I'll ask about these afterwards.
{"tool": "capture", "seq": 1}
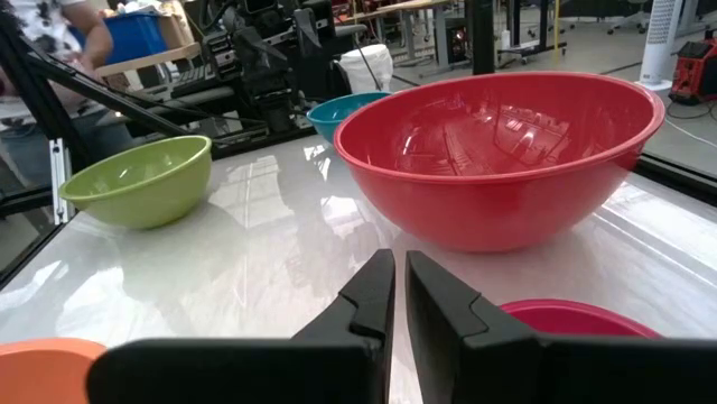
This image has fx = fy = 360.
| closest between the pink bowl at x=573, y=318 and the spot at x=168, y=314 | pink bowl at x=573, y=318 |
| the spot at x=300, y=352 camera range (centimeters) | 3.4 |
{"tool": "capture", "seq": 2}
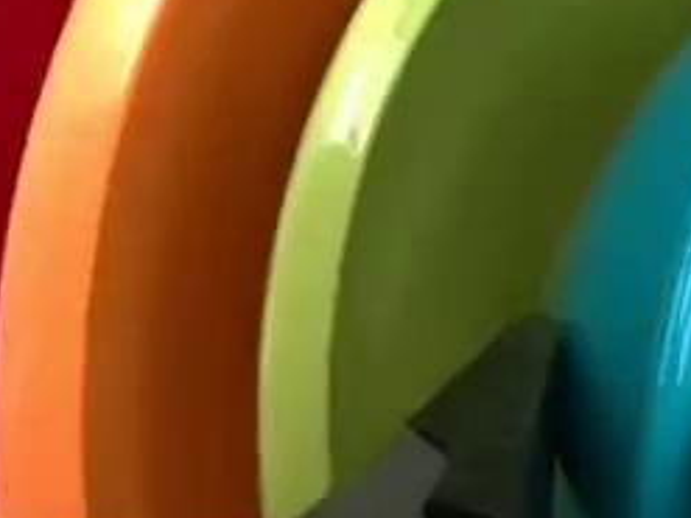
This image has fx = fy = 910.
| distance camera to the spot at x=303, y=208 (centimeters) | 9.8 |
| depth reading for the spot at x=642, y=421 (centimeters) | 7.4 |
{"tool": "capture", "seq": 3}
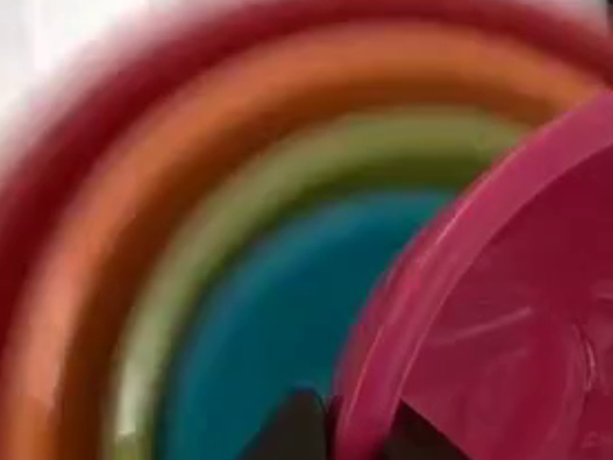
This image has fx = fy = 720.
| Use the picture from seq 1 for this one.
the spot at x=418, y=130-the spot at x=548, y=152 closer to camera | spot at x=548, y=152 |
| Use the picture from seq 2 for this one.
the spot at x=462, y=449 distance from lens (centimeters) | 7.0 |
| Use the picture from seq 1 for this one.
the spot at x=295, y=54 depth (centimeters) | 54.0 |
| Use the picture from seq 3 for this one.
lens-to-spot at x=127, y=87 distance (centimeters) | 19.4 |
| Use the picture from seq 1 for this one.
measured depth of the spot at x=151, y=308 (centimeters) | 35.1 |
